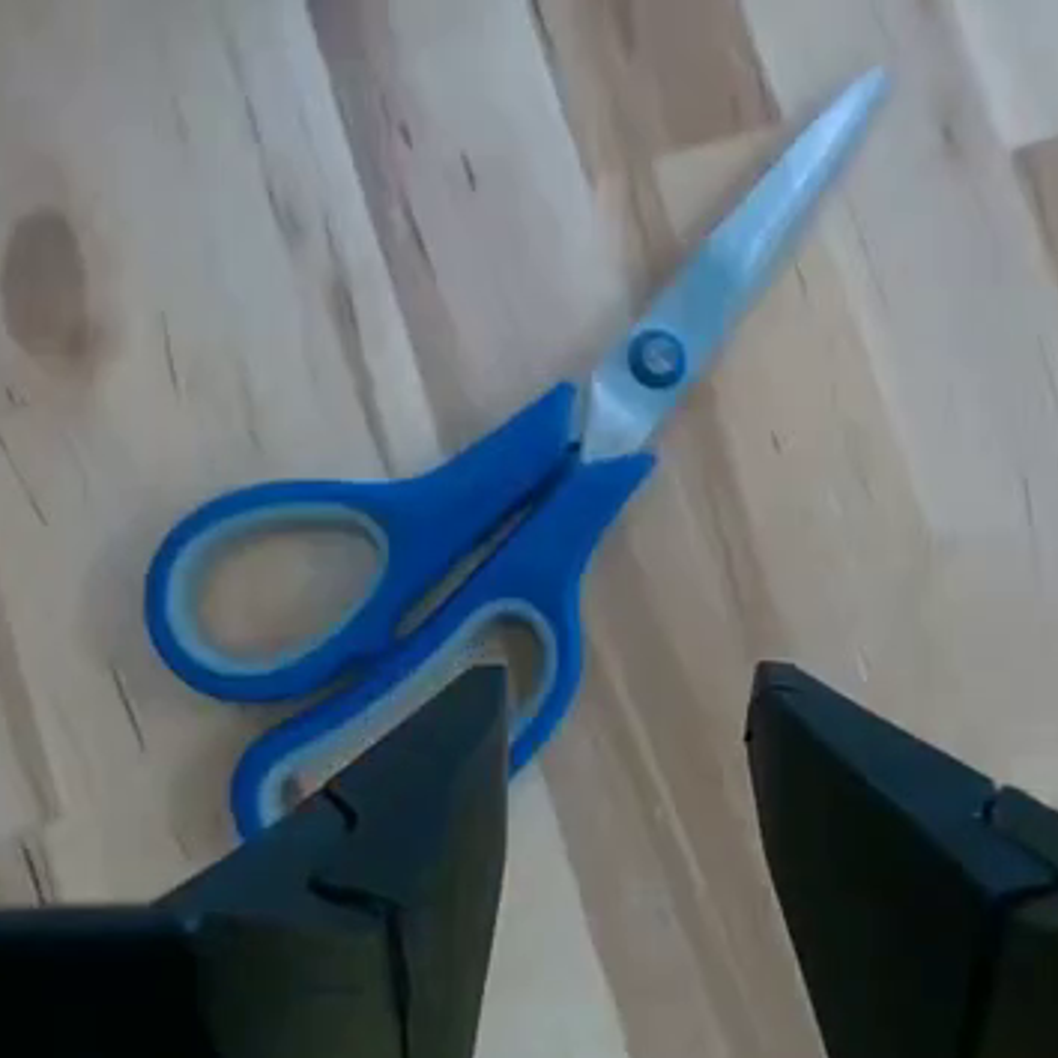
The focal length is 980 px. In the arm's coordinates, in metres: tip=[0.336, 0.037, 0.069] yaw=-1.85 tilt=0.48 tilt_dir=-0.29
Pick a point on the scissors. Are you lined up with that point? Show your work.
Scissors: pixel (527, 494)
Going straight down, the gripper lands at: (605, 688)
Gap right in the image ≈ -0.016 m
Gap up in the image ≈ 0.036 m
Image right, in the arm's axes = (cos(yaw), sin(yaw)) = (cos(-1.85), sin(-1.85)) = (-0.276, -0.961)
Image up, in the arm's axes = (-sin(yaw), cos(yaw)) = (0.961, -0.276)
Move = gap right × image right + gap up × image up = -0.016 × (-0.276, -0.961) + 0.036 × (0.961, -0.276) = (0.039, 0.005) m
New position = tip + move = (0.336, 0.037) + (0.039, 0.005) = (0.375, 0.042) m
Distance to move = √(0.039² + 0.005²) = 0.039 m
Lined up (within 0.02 m)? 0.039 ≥ 0.02, so no
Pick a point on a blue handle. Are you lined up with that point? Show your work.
Blue handle: pixel (521, 587)
Going straight down, the gripper lands at: (605, 688)
Gap right in the image ≈ -0.016 m
Gap up in the image ≈ 0.018 m
Image right, in the arm's axes = (cos(yaw), sin(yaw)) = (cos(-1.85), sin(-1.85)) = (-0.276, -0.961)
Image up, in the arm's axes = (-sin(yaw), cos(yaw)) = (0.961, -0.276)
Move = gap right × image right + gap up × image up = -0.016 × (-0.276, -0.961) + 0.018 × (0.961, -0.276) = (0.022, 0.010) m
New position = tip + move = (0.336, 0.037) + (0.022, 0.010) = (0.358, 0.047) m
Distance to move = √(0.022² + 0.010²) = 0.024 m
Lined up (within 0.02 m)? 0.024 ≥ 0.02, so no
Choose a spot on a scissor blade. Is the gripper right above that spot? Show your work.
Scissor blade: pixel (661, 357)
Going straight down, the gripper lands at: (605, 688)
Gap right in the image ≈ 0.010 m
Gap up in the image ≈ 0.062 m
Image right, in the arm's axes = (cos(yaw), sin(yaw)) = (cos(-1.85), sin(-1.85)) = (-0.276, -0.961)
Image up, in the arm's axes = (-sin(yaw), cos(yaw)) = (0.961, -0.276)
Move = gap right × image right + gap up × image up = 0.010 × (-0.276, -0.961) + 0.062 × (0.961, -0.276) = (0.057, -0.027) m
New position = tip + move = (0.336, 0.037) + (0.057, -0.027) = (0.393, 0.010) m
Distance to move = √(0.057² + (-0.027)²) = 0.063 m
Lined up (within 0.02 m)? 0.063 ≥ 0.02, so no
